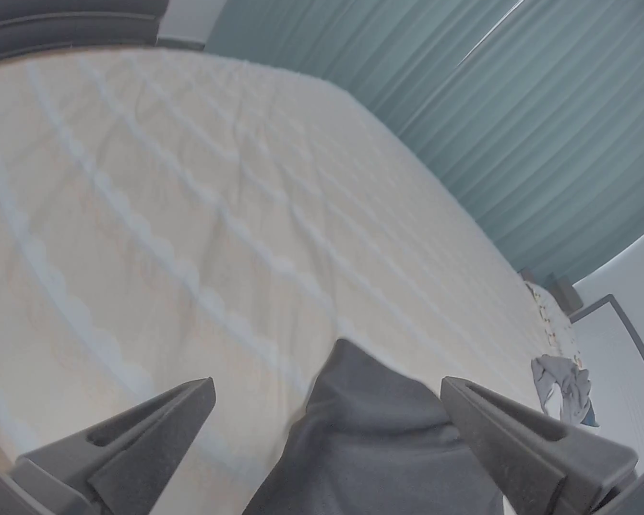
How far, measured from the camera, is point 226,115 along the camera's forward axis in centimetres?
32.8

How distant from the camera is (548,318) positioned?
3.227 ft

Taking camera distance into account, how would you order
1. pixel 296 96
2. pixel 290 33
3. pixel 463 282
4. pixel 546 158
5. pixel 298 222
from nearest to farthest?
pixel 298 222 → pixel 463 282 → pixel 296 96 → pixel 546 158 → pixel 290 33

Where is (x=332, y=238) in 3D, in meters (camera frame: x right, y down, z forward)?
(0.013, -0.023, 0.310)

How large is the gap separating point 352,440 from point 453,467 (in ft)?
0.475

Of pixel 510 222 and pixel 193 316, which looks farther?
pixel 510 222

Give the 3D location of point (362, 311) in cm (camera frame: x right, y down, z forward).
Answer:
(4.4, 5.9, 26.7)

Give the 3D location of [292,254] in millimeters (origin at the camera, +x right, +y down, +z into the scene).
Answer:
(-31, -3, 253)

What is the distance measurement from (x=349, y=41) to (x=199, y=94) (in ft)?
4.677

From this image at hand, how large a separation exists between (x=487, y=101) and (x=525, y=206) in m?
0.682

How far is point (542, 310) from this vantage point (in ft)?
3.413

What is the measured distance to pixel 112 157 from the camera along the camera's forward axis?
0.179 m

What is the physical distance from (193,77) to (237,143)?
0.184 metres

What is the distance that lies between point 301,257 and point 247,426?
0.537ft

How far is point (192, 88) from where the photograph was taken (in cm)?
31.6

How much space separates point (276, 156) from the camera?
34.2 centimetres

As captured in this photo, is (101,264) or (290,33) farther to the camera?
(290,33)

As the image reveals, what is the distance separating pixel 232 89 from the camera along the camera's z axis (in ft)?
1.292

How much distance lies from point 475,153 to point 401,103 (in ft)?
1.741

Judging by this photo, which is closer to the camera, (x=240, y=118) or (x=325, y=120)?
(x=240, y=118)

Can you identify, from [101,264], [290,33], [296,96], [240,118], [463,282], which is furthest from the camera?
[290,33]

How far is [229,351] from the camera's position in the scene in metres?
0.163

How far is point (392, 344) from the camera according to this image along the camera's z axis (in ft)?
0.872
